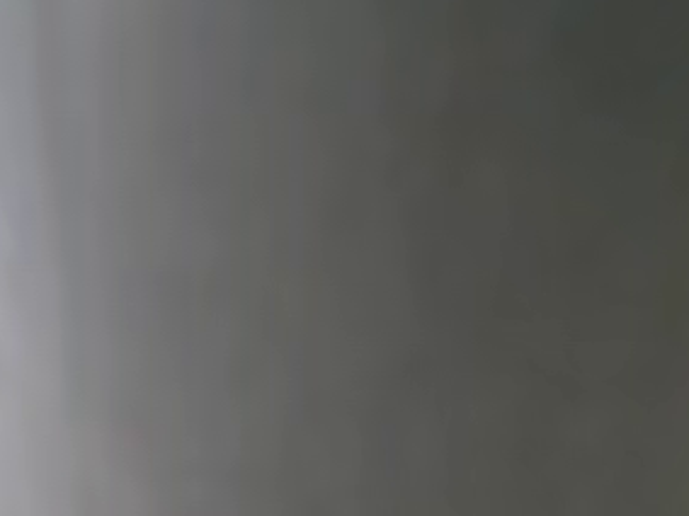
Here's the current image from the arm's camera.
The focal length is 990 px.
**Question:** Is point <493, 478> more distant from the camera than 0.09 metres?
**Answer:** No

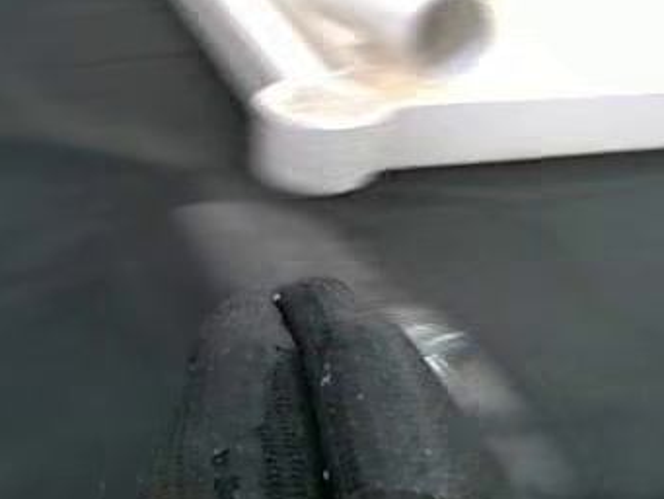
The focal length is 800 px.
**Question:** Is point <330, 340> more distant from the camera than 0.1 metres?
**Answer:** No

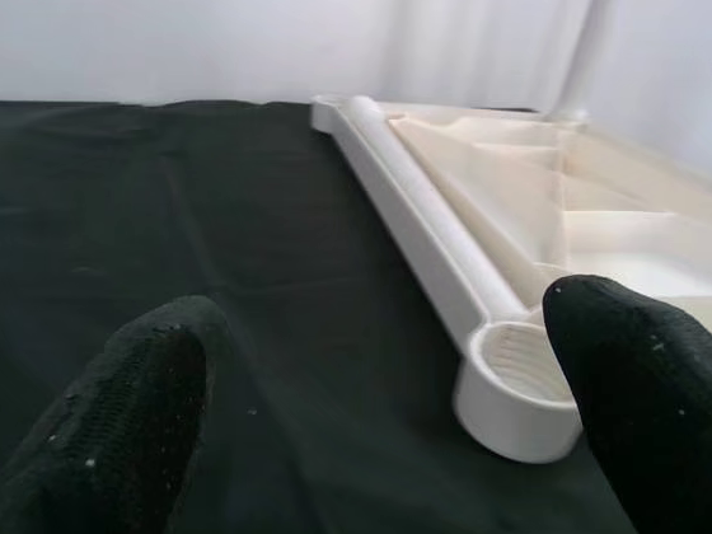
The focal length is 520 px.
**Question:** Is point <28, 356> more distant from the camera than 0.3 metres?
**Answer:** No

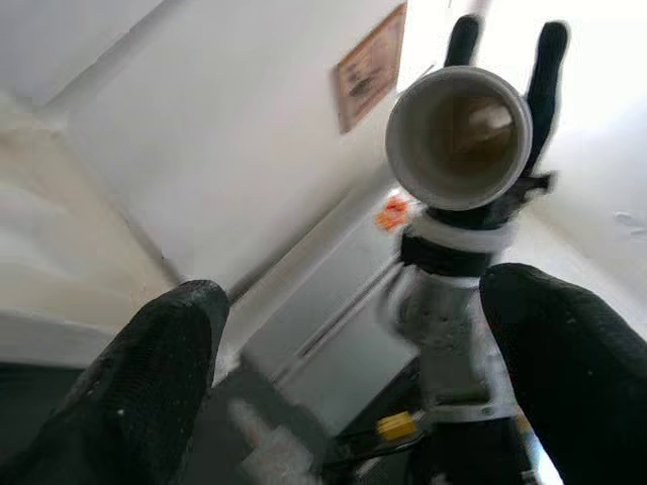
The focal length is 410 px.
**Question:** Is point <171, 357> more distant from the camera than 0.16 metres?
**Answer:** No

